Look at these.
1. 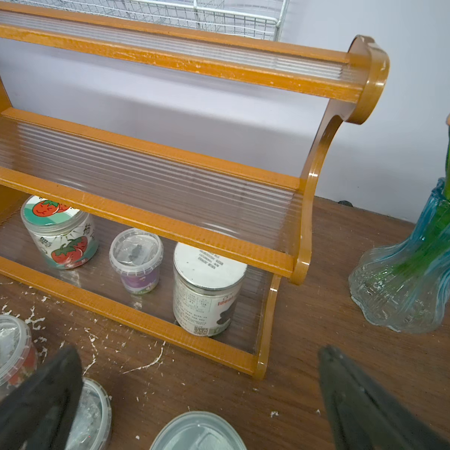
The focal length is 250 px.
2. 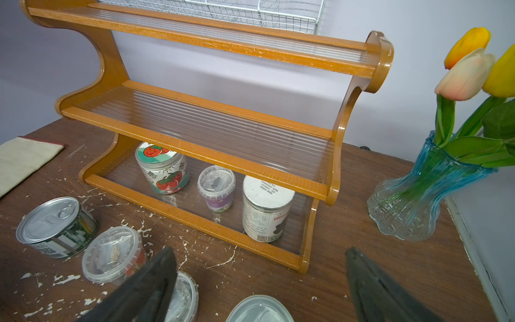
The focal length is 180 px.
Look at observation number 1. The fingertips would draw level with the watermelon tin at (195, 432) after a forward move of 1.4 in.
